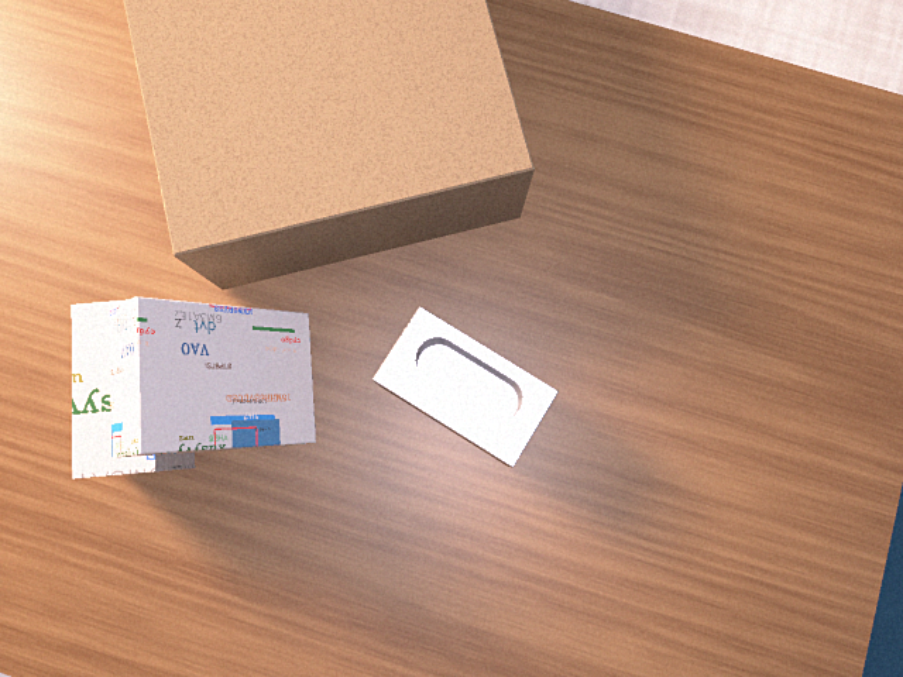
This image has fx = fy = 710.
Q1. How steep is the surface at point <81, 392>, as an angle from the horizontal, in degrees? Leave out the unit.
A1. 0

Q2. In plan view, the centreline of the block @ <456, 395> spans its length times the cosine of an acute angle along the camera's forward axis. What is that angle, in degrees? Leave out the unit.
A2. 58

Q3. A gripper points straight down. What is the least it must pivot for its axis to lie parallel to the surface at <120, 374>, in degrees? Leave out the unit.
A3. 47

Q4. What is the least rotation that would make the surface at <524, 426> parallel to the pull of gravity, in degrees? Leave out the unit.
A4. 90

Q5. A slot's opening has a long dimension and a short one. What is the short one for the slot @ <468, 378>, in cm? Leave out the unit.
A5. 1.8

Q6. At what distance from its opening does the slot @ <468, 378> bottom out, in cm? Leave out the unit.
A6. 2.2

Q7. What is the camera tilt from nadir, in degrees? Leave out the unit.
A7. 9

